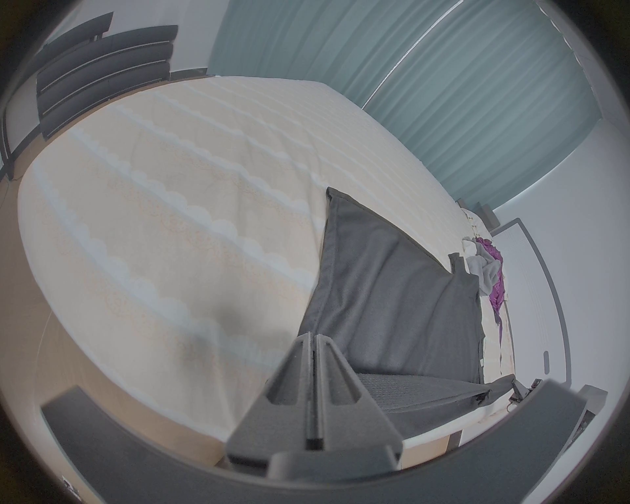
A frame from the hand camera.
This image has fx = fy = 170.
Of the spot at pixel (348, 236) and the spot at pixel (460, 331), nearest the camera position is the spot at pixel (348, 236).
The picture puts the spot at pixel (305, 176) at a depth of 0.23 m.
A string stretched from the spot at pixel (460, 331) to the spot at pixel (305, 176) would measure 0.44 m.
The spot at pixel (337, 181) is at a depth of 0.27 m.
